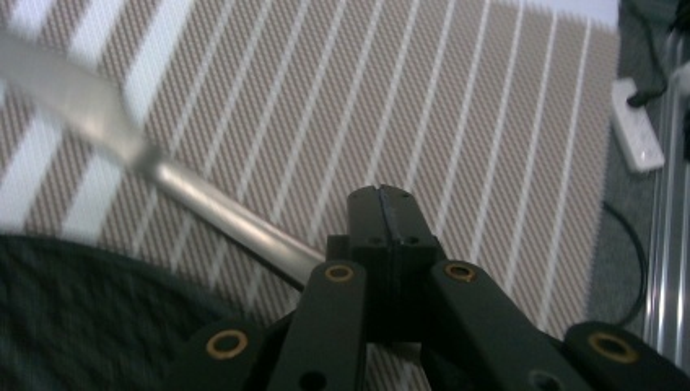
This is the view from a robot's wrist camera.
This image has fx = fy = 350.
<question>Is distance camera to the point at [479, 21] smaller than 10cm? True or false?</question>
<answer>False</answer>
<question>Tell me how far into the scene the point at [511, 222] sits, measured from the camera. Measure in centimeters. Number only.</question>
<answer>11.8</answer>
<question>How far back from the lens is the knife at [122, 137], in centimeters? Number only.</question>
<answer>11.3</answer>
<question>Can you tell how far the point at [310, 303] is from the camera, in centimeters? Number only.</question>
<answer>6.4</answer>
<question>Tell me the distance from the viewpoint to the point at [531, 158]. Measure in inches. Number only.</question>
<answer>4.8</answer>
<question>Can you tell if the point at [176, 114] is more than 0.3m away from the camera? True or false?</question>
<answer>False</answer>
